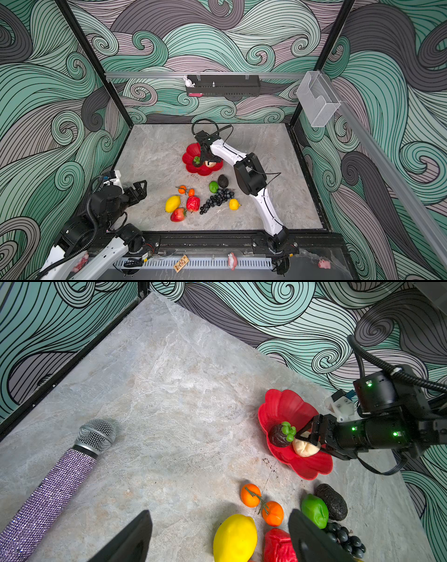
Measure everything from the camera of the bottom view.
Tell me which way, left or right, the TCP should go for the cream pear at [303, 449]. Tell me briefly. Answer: The cream pear at [303, 449] is positioned to the gripper's right.
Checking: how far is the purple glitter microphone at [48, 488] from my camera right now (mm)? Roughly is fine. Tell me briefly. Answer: The purple glitter microphone at [48, 488] lies at roughly 204 mm from the camera.
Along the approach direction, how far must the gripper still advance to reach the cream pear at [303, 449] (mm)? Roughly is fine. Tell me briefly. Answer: The approach-axis offset between the TCP and the cream pear at [303, 449] is 274 mm.
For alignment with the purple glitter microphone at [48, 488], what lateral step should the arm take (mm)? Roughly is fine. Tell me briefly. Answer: Taken left-right from the claw, the purple glitter microphone at [48, 488] is located 223 mm left.
